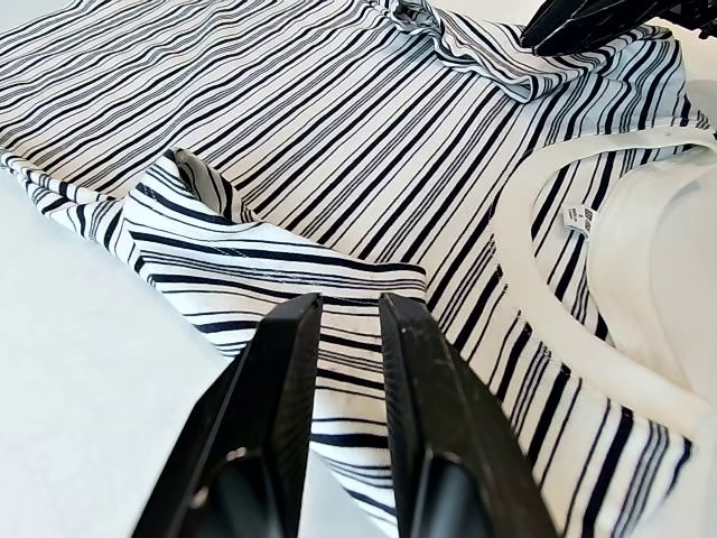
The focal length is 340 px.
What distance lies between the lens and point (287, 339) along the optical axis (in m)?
0.070

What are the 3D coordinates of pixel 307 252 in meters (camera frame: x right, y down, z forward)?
(-0.023, -0.015, 0.141)

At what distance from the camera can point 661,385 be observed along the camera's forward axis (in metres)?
0.123

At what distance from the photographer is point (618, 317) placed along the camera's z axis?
14.6 cm

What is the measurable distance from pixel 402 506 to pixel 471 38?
0.994ft

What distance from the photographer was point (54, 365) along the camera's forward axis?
135mm

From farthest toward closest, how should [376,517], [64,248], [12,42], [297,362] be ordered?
[12,42], [64,248], [376,517], [297,362]

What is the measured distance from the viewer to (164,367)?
0.450 feet

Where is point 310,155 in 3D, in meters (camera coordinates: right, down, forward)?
(-0.031, -0.080, 0.204)

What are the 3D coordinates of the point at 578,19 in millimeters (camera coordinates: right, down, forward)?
(118, -146, 183)

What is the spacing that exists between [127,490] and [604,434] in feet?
0.539

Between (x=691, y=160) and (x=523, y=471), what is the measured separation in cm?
24.7

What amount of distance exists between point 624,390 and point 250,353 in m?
0.133

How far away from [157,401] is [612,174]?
10.04 inches

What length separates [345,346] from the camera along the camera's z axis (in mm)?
125

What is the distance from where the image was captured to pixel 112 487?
0.377ft

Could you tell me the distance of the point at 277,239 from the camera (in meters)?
0.141

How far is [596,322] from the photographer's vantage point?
0.145 m

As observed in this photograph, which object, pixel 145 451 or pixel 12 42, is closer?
pixel 145 451

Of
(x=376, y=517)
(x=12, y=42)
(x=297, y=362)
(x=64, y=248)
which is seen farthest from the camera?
(x=12, y=42)

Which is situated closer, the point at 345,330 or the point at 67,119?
the point at 345,330

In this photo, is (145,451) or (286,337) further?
(145,451)

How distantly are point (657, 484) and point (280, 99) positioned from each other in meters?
0.274
